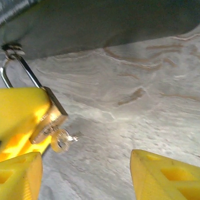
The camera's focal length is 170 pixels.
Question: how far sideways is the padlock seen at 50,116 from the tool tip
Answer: Left by 0.9 in

